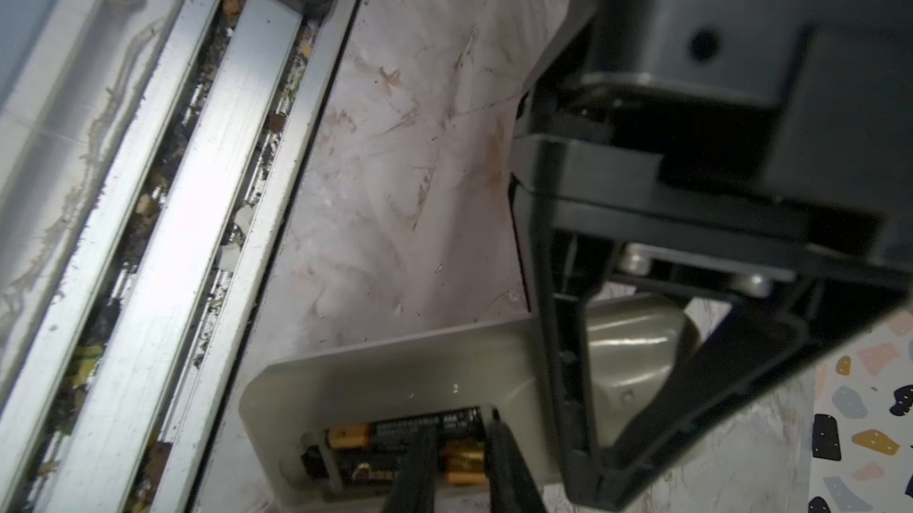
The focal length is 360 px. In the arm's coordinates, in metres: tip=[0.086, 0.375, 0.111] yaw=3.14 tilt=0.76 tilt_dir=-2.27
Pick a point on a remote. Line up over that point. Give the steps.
Remote: pixel (393, 372)
Going straight down, the gripper lands at: (456, 442)
Error right in the image ≈ -0.014 m
Error up in the image ≈ 0.017 m
Image right, in the arm's axes = (cos(yaw), sin(yaw)) = (cos(3.14), sin(3.14)) = (-1.000, 0.002)
Image up, in the arm's axes = (-sin(yaw), cos(yaw)) = (-0.002, -1.000)
Move = error right × image right + error up × image up = -0.014 × (-1.000, 0.002) + 0.017 × (-0.002, -1.000) = (0.014, -0.017) m
New position = tip + move = (0.086, 0.375) + (0.014, -0.017) = (0.100, 0.358) m
Distance to move = √(0.014² + (-0.017)²) = 0.022 m
Lined up before moving (within 0.02 m)? 0.022 ≥ 0.02, so no
